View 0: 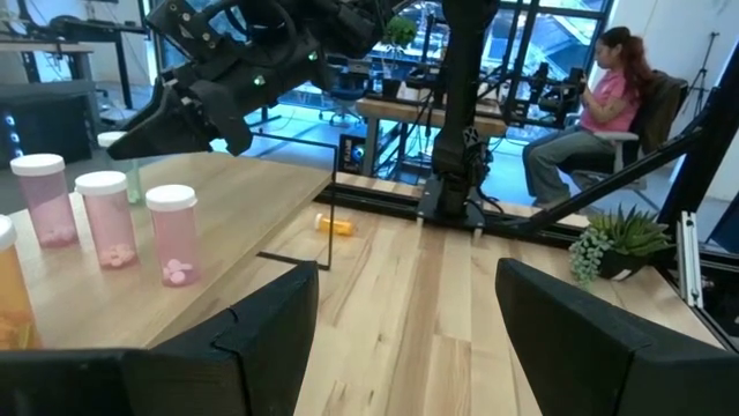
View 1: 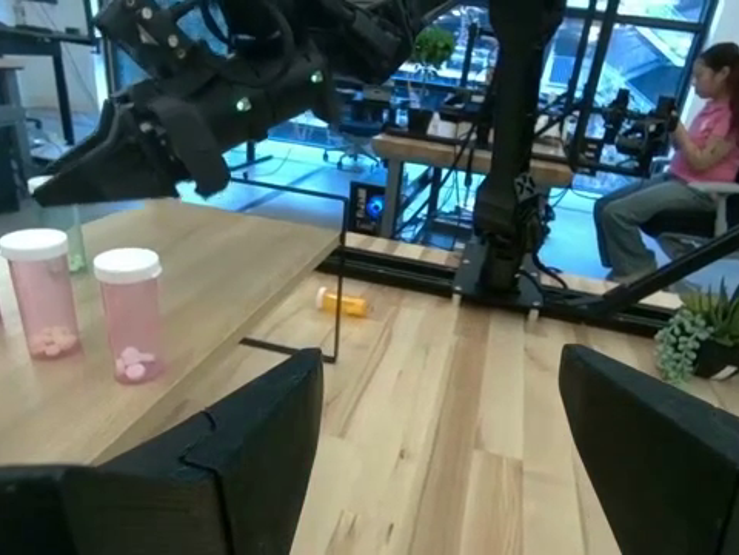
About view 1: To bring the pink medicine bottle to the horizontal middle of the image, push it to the right.
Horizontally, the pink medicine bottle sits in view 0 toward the left.
